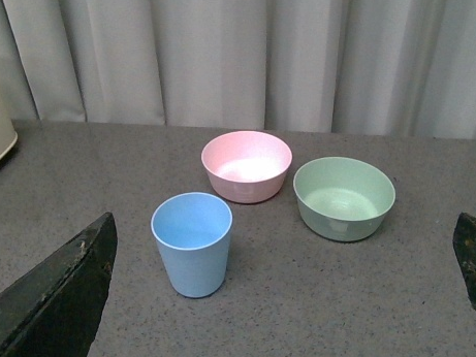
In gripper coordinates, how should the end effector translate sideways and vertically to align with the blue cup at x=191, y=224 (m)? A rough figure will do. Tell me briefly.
It's 0.06 meters to the left and 0.24 meters down.

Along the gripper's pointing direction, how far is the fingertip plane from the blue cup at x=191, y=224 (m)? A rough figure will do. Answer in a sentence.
Measured along the approach axis, the fingertips are short of the blue cup at x=191, y=224 by 0.26 meters.

